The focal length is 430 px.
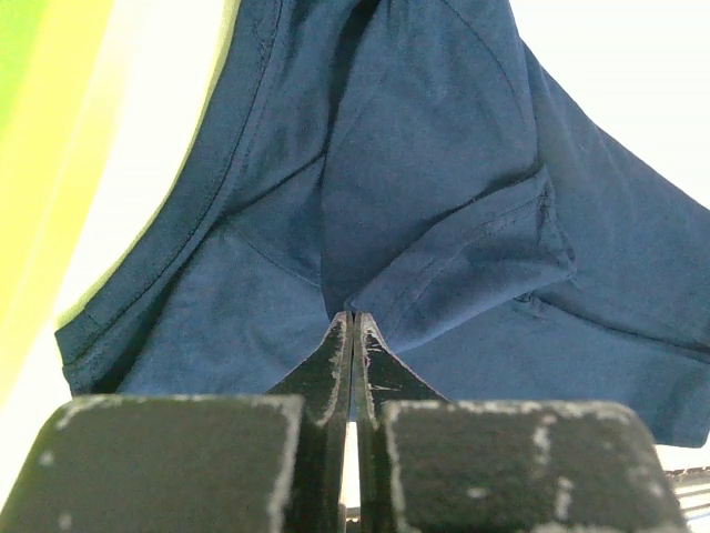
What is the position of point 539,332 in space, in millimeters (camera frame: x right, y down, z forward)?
(155, 51, 319)

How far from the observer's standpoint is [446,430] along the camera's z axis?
32 mm

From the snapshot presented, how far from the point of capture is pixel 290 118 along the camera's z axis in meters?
0.195

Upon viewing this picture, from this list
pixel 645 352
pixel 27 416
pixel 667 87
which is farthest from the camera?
pixel 645 352

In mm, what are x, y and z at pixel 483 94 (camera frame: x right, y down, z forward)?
(76, -87, 218)

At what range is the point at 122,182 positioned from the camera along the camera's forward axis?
0.584ft

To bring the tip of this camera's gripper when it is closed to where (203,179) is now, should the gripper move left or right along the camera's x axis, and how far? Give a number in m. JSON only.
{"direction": "left", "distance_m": 0.056}

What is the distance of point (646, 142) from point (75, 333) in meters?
0.367

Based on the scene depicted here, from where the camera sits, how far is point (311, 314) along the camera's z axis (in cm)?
23.5

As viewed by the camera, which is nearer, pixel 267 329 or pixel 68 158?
pixel 68 158

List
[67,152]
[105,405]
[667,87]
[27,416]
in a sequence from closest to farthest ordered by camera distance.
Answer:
[105,405] → [67,152] → [27,416] → [667,87]

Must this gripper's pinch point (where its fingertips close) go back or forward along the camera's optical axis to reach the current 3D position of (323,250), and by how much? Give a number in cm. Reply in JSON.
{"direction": "forward", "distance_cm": 7.2}

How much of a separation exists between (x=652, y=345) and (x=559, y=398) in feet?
0.401

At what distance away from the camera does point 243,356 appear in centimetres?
22.7

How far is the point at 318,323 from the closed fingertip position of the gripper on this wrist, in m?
0.092

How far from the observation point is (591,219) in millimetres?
291

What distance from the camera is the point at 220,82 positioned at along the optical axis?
17.6 centimetres

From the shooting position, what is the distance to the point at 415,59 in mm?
203

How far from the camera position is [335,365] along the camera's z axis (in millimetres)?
96

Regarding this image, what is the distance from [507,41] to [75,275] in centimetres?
22.5

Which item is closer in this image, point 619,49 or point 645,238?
point 619,49

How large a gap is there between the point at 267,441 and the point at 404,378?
0.059 metres

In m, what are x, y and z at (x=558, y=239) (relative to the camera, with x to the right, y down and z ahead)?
(0.147, -0.017, 0.275)

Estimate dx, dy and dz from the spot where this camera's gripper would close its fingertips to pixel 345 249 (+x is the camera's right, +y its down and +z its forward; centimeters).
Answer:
(0.7, -2.6, 7.7)

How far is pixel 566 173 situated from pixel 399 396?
24.2 cm

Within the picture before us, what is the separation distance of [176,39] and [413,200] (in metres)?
0.131

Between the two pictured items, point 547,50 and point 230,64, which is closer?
point 230,64
